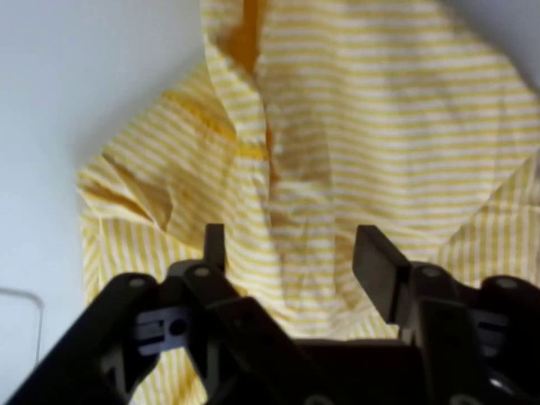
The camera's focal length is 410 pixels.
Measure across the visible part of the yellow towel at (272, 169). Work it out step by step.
Real size ≈ 33.7 cm
Opposite edges: (82, 169), (535, 169)
Apparent size = 535 − 82 = 453 px
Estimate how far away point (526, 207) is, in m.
0.32
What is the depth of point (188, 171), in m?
0.30
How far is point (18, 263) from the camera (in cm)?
34.6
